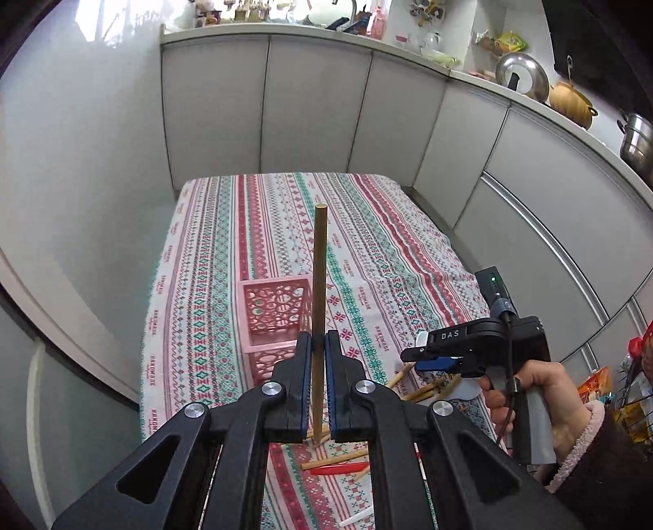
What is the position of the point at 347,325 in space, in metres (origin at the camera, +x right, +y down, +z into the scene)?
(0.039, 0.069, 0.346)

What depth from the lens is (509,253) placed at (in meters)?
0.729

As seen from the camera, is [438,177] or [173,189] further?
[438,177]

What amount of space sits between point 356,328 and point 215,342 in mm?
193

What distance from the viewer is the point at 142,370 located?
0.243 m

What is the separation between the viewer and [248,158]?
3.089 feet

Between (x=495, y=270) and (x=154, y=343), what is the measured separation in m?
0.426

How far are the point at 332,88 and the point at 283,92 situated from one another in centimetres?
19.3

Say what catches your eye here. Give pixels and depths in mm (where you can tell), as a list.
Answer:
- striped tablecloth (367,253): 464 mm
- wooden chopstick (319,265): 113 mm
- white spoon (355,518)
- pink lattice basket (274,314): 288 mm

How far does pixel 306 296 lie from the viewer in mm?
264

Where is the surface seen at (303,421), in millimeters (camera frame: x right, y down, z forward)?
(-5, 46, 69)

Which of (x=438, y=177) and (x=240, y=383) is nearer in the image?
(x=240, y=383)

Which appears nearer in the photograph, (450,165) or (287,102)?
(287,102)

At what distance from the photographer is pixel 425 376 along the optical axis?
30.8cm

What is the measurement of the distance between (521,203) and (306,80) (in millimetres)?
904

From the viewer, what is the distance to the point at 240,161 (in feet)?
3.090

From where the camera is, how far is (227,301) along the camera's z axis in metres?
0.338

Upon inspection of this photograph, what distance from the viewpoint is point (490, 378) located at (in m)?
0.190
